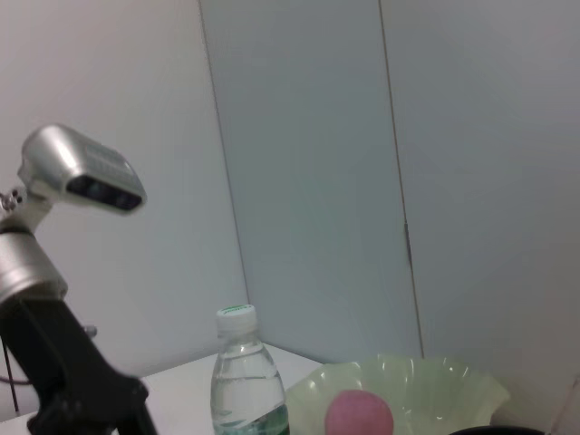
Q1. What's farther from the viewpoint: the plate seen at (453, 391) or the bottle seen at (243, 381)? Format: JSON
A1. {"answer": "plate"}

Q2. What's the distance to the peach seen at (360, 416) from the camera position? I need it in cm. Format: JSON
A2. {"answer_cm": 51.0}

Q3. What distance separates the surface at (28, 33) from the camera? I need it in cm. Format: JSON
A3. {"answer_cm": 78.7}

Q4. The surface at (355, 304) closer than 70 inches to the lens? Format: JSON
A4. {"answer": true}

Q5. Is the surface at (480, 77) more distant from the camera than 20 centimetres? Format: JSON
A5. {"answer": true}

